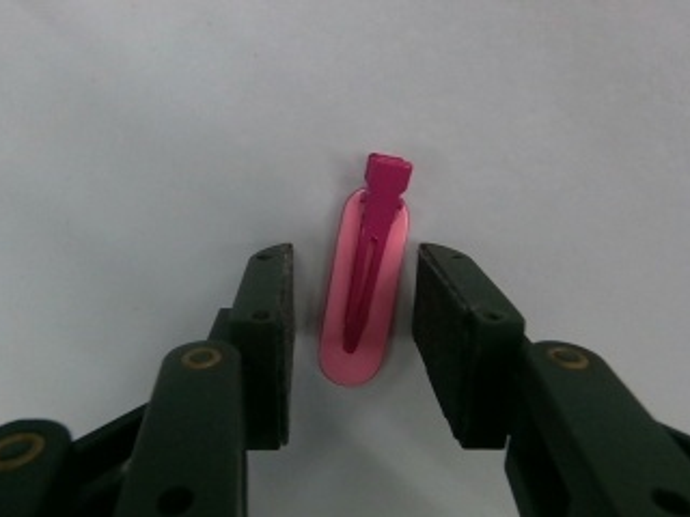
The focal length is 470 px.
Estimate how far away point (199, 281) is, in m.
0.106
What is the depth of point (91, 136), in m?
0.102
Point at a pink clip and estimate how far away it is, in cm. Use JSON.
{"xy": [374, 216], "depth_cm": 9.5}
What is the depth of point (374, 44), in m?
0.100
